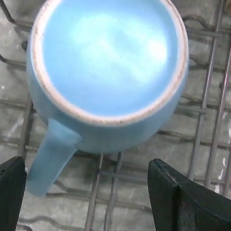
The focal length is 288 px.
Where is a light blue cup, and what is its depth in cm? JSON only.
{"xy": [108, 59], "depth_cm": 10.5}
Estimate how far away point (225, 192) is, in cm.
22.3
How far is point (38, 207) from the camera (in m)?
0.213
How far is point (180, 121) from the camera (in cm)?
22.1
